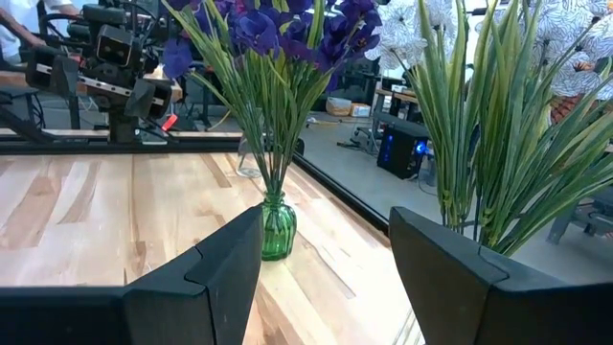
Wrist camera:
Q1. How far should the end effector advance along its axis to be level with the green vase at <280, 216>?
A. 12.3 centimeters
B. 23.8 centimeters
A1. B

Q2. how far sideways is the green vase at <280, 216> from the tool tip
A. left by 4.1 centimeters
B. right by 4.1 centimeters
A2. A

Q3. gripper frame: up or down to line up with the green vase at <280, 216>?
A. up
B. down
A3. B

